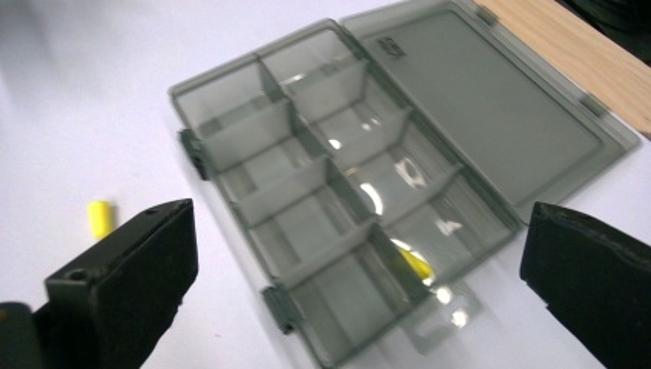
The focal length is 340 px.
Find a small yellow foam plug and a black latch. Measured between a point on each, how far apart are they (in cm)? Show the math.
Small yellow foam plug: pixel (100, 211), depth: about 22.1 cm
Black latch: pixel (283, 309), depth: about 16.9 cm
Offset in the image plane: about 13.6 cm
Depth offset = 22.1 - 16.9 = 5.2 cm
Straight-line distance = sqrt(offset in the image plane^2 + depth offset^2) = sqrt(13.6^2 + 5.2^2) = 14.6 cm
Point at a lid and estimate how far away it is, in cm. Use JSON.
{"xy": [530, 129], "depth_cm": 24.7}
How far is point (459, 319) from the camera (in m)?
0.167
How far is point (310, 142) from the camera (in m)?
0.225
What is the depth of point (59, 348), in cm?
5.4
